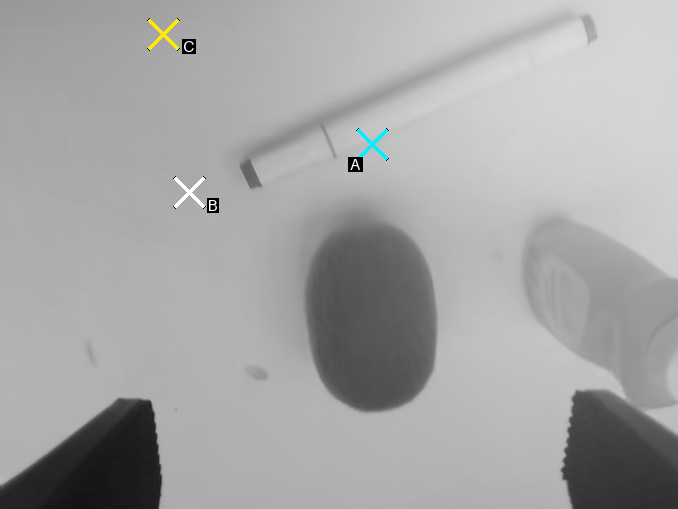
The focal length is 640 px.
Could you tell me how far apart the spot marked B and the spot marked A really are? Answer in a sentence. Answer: Between the spot marked B and the spot marked A, the distance is 78 millimeters.
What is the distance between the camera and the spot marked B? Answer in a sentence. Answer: The picture puts the spot marked B at a depth of 265 millimeters.
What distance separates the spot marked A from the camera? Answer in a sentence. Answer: The distance between the lens and the spot marked A is 269 millimeters.
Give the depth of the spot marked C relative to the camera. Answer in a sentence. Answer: The picture puts the spot marked C at a depth of 247 millimeters.
